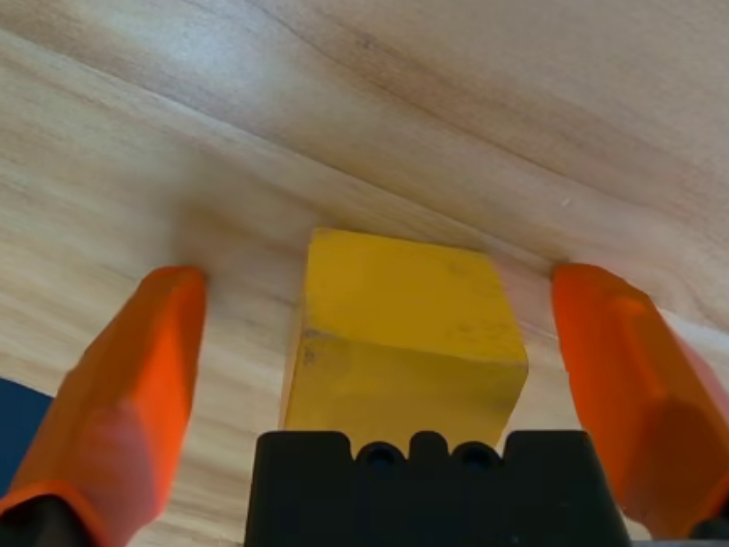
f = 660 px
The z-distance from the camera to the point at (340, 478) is 0.076 meters.
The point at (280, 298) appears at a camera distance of 0.151 meters.
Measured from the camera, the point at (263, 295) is 0.151 meters away.
